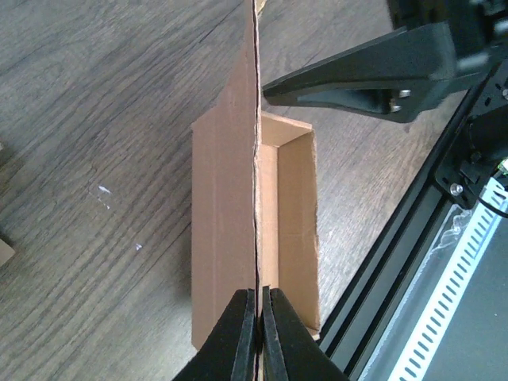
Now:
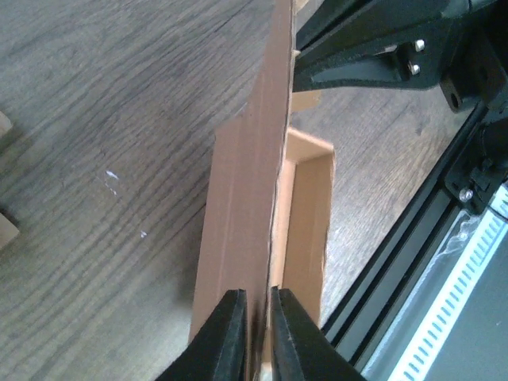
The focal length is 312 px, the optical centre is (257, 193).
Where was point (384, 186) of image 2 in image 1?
[375, 185]
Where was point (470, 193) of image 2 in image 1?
[461, 186]
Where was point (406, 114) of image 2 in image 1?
hidden
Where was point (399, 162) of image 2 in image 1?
[389, 160]
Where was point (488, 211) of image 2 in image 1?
[480, 203]
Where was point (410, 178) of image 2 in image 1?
[401, 175]
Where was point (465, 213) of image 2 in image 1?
[457, 206]
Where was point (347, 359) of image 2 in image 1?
[347, 359]
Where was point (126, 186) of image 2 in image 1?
[119, 200]
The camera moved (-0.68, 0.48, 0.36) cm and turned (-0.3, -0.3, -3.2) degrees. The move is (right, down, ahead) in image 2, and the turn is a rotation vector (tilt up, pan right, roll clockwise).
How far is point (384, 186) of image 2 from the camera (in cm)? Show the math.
In image 1: (375, 185)
Lens distortion: small
With the camera's turn undone = (375, 185) rotated by (0.3, 0.3, 3.2) degrees = (377, 190)
Shift in x = 377 - 384 = -7 px, too small to triangulate
Depth ~ 37.1 cm
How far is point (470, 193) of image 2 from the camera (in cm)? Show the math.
In image 1: (461, 186)
Lens distortion: small
With the camera's turn undone = (461, 186) rotated by (0.3, 0.3, 3.2) degrees = (463, 196)
Shift in x = 463 - 470 = -7 px, too small to triangulate
Depth ~ 38.3 cm
